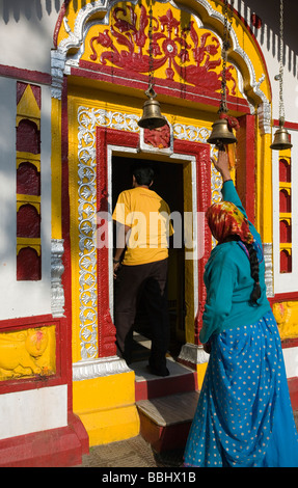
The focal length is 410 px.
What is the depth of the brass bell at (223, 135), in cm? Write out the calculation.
Opposite edges: (219, 118), (231, 144)
Real span ≈ 20.6 cm
Apparent span = sqrt((231 - 219)^2 + (144 - 118)^2) = 29 px
Distance from the camera = focal length * real span / apparent span = 410 * 20.6 / 29 = 291.2 cm
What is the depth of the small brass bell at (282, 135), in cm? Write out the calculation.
Opposite edges: (283, 117), (272, 149)
Real span ≈ 30.4 cm
Apparent span = sqrt((283 - 272)^2 + (149 - 117)^2) = 34 px
Distance from the camera = focal length * real span / apparent span = 410 * 30.4 / 34 = 366.6 cm
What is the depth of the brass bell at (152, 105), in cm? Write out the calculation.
Opposite edges: (149, 86), (165, 125)
Real span ≈ 29.8 cm
Apparent span = sqrt((165 - 149)^2 + (125 - 86)^2) = 42 px
Distance from the camera = focal length * real span / apparent span = 410 * 29.8 / 42 = 290.9 cm
